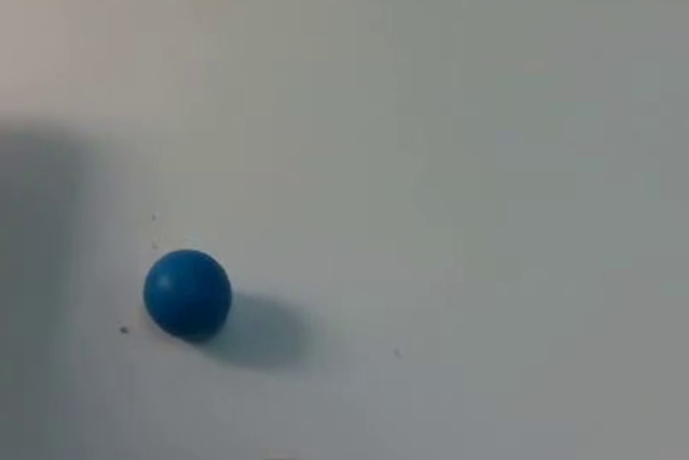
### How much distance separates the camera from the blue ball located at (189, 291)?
0.506 metres

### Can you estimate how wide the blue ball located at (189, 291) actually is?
0.043 metres

